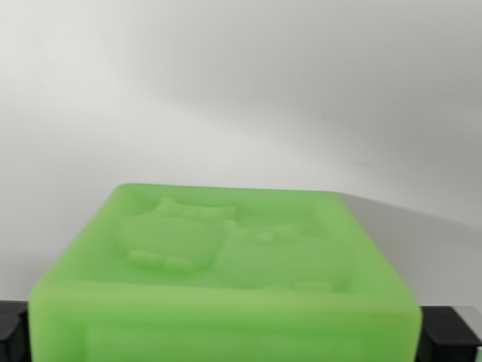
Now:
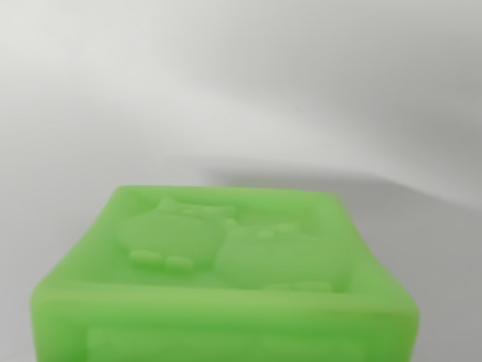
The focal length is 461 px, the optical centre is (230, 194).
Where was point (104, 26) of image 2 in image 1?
[70, 8]
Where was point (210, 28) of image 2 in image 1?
[211, 11]
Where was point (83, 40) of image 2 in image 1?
[43, 27]
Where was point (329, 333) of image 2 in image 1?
moved
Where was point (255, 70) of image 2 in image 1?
[270, 67]
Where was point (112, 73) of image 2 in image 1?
[82, 70]
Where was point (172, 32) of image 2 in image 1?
[160, 16]
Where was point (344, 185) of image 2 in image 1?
[384, 214]
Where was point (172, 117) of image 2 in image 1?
[161, 128]
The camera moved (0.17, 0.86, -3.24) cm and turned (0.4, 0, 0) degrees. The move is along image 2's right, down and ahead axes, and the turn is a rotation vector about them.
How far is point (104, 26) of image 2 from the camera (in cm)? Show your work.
Match in image 1: (70, 8)
Lens distortion: small
Corrected for the turn = (70, 8) rotated by (-0.4, 0, 0) degrees = (70, 12)
Disparity in x = 70 − 104 = -34 px
Pixels from centre = 70 − 230 = -160 px
Depth = (focal length × move right − pixels from centre × move ahead) ÷ disparity = (461 × 0.17 − (-160) × (-3.24)) ÷ (-34) = (78.37 − 518.4) ÷ (-34) = -440.03 ÷ (-34) = 12.9 cm
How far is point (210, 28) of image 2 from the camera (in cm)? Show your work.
Match in image 1: (211, 11)
Lens distortion: small
Corrected for the turn = (211, 11) rotated by (-0.4, 0, 0) degrees = (211, 15)
Disparity in y = 15 − 28 = -13 px
Pixels from centre = 15 − 194 = -179 px
Depth = (focal length × move down − pixels from centre × move ahead) ÷ disparity = (461 × 0.86 − (-179) × (-3.24)) ÷ (-13) = (396.46 − 579.96) ÷ (-13) = -183.5 ÷ (-13) = 14.1 cm
